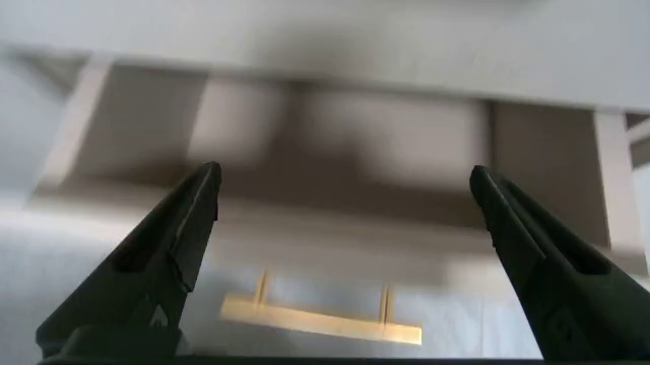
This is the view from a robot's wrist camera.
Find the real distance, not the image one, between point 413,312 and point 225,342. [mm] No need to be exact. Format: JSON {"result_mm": 353}
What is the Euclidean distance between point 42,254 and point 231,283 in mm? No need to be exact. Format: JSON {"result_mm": 404}
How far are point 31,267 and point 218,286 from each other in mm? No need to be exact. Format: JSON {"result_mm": 394}
